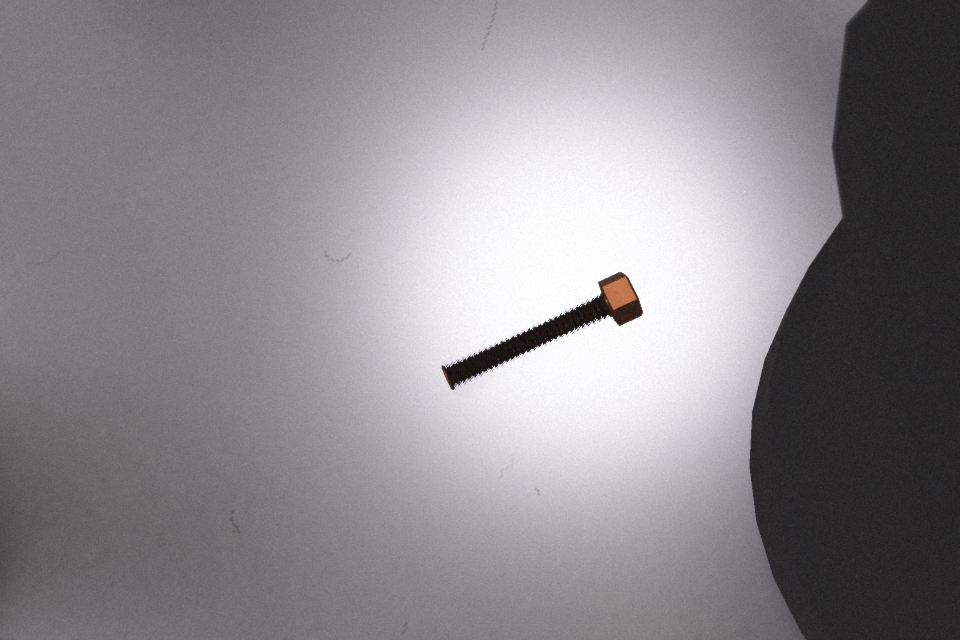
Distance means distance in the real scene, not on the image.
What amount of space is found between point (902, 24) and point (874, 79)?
0.40 inches

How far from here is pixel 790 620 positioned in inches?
7.99

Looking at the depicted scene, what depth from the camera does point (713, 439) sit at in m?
0.211

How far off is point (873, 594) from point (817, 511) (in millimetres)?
13

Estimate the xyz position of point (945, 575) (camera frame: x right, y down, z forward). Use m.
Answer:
(0.064, 0.035, 0.169)

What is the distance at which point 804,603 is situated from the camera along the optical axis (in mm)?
180

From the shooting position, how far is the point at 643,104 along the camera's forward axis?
0.227 metres

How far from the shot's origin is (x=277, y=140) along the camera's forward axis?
23.4 centimetres

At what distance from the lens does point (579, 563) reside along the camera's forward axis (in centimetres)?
20.9

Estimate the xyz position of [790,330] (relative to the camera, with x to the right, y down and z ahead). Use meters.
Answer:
(0.046, 0.002, 0.182)

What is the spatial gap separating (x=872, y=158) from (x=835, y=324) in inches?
2.92

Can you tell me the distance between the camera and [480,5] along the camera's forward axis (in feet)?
0.774

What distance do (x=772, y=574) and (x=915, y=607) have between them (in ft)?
0.115

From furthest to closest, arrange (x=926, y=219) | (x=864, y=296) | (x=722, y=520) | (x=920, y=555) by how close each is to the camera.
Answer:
(x=722, y=520) > (x=920, y=555) > (x=864, y=296) > (x=926, y=219)

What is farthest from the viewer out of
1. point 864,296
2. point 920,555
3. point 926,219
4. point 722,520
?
point 722,520

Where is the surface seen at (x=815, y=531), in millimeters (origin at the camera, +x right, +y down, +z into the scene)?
(47, 30, 172)

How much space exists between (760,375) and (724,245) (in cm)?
2.4

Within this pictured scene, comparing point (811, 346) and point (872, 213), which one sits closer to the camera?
point (872, 213)

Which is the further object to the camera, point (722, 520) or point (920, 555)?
point (722, 520)

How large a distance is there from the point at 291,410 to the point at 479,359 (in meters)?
0.036

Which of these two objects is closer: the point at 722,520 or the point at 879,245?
the point at 879,245

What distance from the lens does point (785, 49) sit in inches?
8.92

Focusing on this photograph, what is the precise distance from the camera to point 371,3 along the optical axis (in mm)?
239
